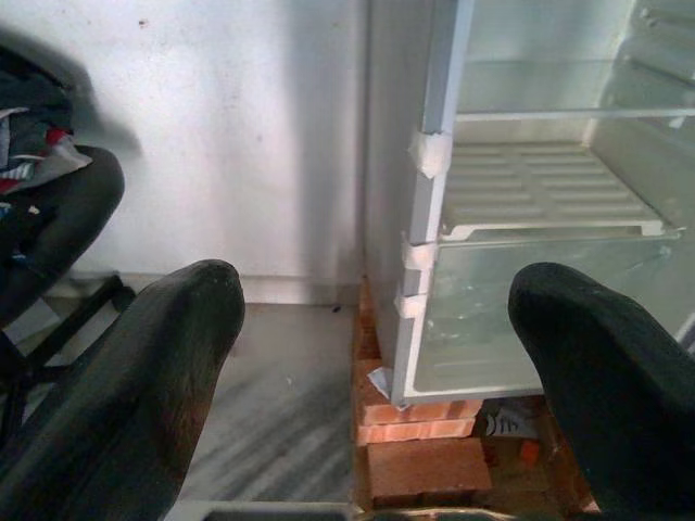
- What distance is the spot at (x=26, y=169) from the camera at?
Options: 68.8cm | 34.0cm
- 68.8cm
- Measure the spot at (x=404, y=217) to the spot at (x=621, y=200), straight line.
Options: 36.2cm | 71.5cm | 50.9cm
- 36.2cm
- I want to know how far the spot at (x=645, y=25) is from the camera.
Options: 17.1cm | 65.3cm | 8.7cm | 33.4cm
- 65.3cm
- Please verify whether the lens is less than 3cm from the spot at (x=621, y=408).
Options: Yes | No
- No
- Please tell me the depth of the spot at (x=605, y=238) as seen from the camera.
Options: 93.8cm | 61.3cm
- 61.3cm
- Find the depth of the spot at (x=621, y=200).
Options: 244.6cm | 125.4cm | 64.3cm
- 64.3cm
